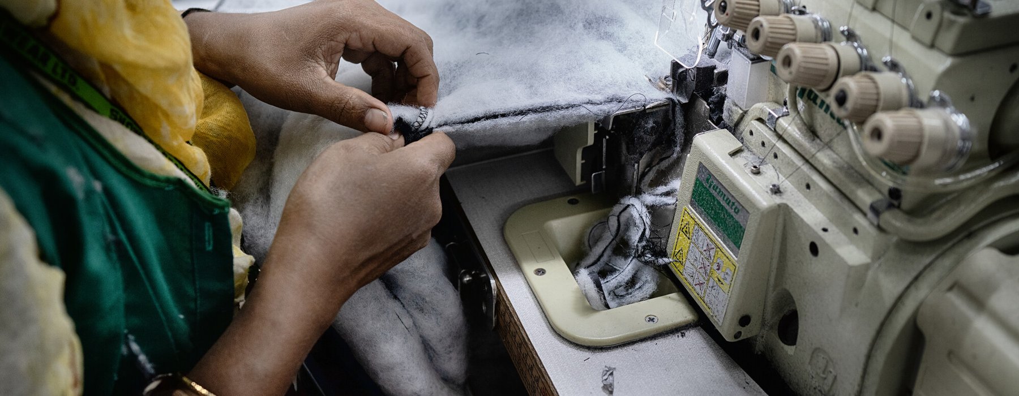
What's the distance to the point at (1016, 169) from the camera position? Measure in millimetres. Answer: 462
What's the camera's distance to the point at (42, 169)? Measure in millimetres. Answer: 393
is the camera less than 920 mm away from the warning label with pictograms seen at (703, 265) Answer: yes
Estimate how far from the lens the green machine label seen at (719, 209) is. Measure in millimetres. Answer: 553
The green machine label seen at (719, 209) from the warning label with pictograms seen at (703, 265), distance? Measure in millimetres. Answer: 44
From where this photo was taken, how far away is the point at (226, 143)? Measure in millimetres. Answer: 623
Is distance camera to the point at (416, 125) smaller than 300 mm? Answer: no
In the actual world, the point at (226, 143) is how far from the point at (42, 169)? Measure in millimetres. Answer: 231
